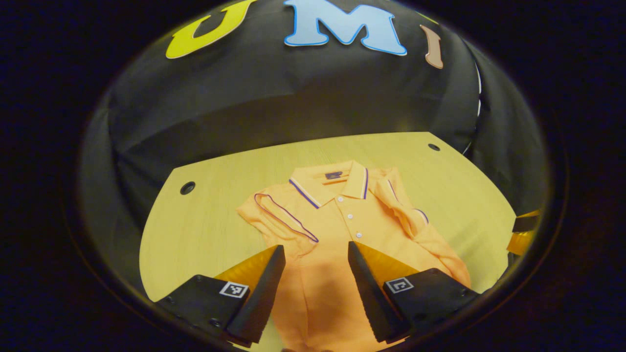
Operator: I'd like the distance from the camera to the orange polo shirt at [337, 229].
Robot: 10.0 inches.
Operator: How far is the spot at [233, 148] from me, looking through this camera?
Robot: 18.4 inches.
Operator: What distance is there between the spot at [249, 203] and the pale wooden table at [206, 220]?
Robot: 4.7 inches.
Operator: Looking at this photo, what's the depth of the small dark label at [334, 174]?
Robot: 14.2 inches.
Operator: Would you say the spot at [216, 185] is behind the pale wooden table at [206, 220], depth-wise, from the camera's view? (yes/no)
Robot: Yes.
Operator: Not the pixel distance, the real one: how far is the orange polo shirt at [337, 229] from the small dark label at [334, 174]?
Robot: 6.1 inches.
Operator: I need to know which of the spot at [233, 272] and the spot at [290, 204] is farther from the camera.
Robot: The spot at [290, 204].
